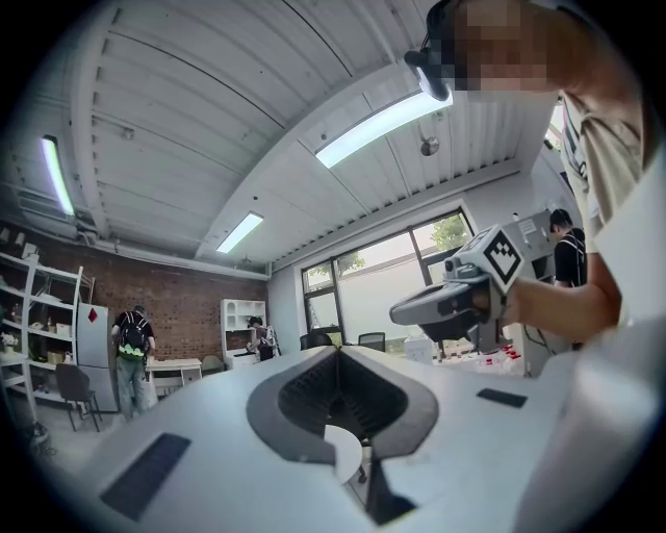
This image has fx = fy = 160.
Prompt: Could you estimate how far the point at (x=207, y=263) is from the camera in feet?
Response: 8.8 feet

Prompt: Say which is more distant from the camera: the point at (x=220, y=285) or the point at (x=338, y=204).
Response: the point at (x=220, y=285)

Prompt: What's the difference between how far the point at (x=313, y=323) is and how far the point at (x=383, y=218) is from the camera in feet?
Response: 3.5 feet

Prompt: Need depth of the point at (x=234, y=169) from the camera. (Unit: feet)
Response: 4.6 feet

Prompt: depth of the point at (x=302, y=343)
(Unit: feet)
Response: 4.5 feet

